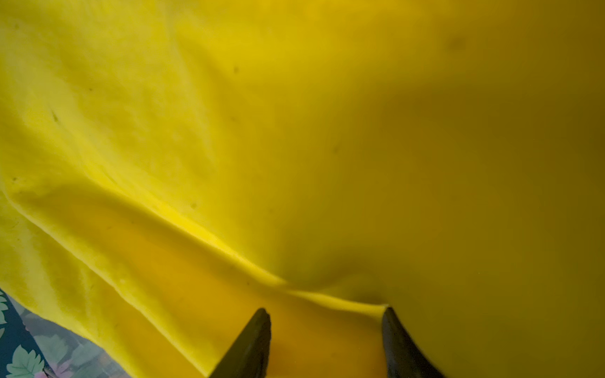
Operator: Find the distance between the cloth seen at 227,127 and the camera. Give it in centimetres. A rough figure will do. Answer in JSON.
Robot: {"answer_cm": 10}
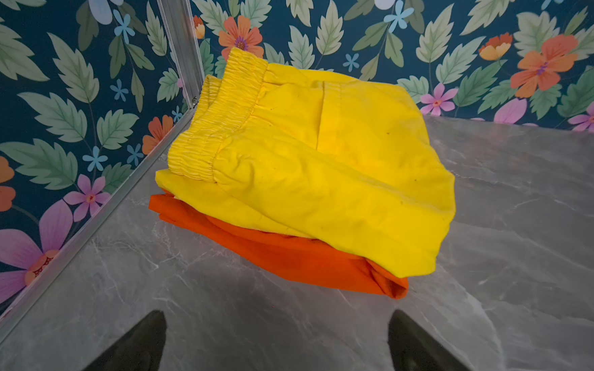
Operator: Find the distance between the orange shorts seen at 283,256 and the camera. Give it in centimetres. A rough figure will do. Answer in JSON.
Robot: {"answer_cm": 20}
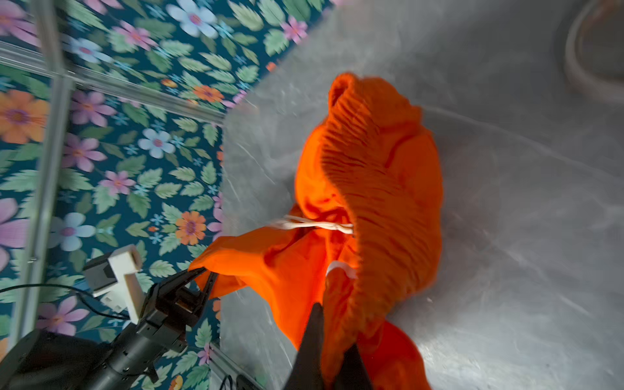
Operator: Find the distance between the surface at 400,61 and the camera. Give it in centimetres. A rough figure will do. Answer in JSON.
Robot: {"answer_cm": 31}
